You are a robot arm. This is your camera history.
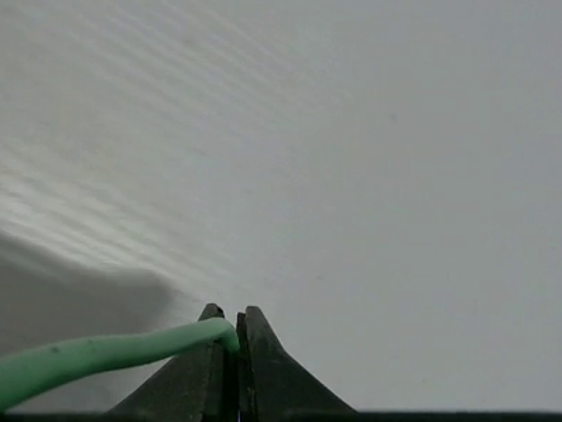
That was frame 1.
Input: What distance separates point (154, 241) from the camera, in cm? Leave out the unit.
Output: 16.2
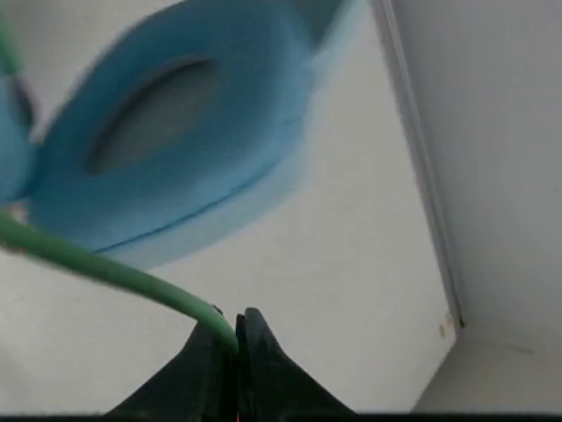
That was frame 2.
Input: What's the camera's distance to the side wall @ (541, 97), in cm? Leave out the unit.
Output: 56.2
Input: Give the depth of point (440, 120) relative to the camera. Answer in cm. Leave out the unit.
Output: 64.4
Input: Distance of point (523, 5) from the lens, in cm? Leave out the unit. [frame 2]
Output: 51.5
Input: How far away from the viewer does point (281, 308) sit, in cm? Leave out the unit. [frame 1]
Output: 19.2
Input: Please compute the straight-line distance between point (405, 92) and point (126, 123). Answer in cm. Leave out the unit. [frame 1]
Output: 11.8
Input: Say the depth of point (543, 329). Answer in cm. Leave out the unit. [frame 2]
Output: 76.5
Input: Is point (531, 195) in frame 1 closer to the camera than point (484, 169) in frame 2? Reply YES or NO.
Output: YES
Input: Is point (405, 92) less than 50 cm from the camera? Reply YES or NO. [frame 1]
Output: YES
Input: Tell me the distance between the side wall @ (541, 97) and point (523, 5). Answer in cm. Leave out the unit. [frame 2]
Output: 9.5
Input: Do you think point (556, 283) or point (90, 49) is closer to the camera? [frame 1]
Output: point (90, 49)
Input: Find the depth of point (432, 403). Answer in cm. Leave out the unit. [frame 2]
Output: 79.3
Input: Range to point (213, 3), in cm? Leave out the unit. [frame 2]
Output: 20.3
